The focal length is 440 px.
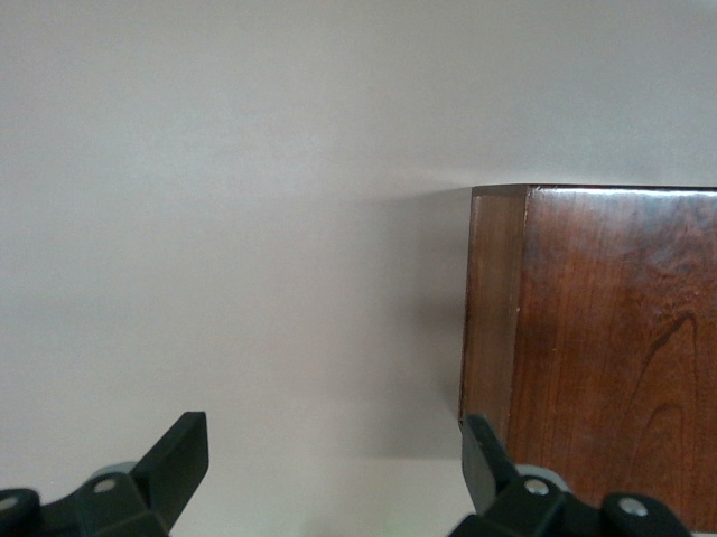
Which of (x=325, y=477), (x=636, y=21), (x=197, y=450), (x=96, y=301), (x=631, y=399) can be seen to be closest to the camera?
(x=197, y=450)

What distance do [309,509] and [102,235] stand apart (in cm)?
52.0

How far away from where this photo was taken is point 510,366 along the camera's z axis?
416mm

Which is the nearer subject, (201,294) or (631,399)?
(631,399)

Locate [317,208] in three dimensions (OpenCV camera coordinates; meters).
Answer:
(-0.061, -0.089, 0.600)

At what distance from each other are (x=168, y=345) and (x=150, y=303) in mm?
66

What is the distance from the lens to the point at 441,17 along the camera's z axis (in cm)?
55.4

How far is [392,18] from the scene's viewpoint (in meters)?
0.555

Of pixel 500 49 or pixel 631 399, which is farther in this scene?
pixel 500 49

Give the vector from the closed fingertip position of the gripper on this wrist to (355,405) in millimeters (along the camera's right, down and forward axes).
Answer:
(1, 136, 486)

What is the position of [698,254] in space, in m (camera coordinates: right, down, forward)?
(0.303, -0.017, 0.387)

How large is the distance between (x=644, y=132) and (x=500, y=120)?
19.5 cm

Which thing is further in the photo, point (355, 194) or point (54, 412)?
point (54, 412)

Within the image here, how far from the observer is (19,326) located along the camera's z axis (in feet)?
2.087

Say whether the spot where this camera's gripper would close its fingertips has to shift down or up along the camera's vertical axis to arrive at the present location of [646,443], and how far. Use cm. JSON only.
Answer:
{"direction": "down", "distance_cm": 10.5}

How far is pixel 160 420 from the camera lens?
66.0cm

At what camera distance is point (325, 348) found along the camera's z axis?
63.5 centimetres

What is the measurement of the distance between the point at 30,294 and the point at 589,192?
0.735 metres

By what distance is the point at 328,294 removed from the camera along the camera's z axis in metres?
0.621

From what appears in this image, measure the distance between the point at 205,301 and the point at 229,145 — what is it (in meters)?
0.222

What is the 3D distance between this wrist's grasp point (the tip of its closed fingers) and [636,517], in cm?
10.0

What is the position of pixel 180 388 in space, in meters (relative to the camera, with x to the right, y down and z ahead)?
(-0.272, 0.174, 0.650)

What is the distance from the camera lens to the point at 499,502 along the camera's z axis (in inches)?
4.08

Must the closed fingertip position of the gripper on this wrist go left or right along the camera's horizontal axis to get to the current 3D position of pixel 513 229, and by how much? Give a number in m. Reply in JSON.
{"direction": "right", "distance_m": 0.157}

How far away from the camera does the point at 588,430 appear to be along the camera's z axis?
1.376 feet

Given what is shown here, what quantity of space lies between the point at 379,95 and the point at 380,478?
0.563 m

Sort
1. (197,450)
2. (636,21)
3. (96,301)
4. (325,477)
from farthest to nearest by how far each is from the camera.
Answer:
(325,477), (96,301), (636,21), (197,450)
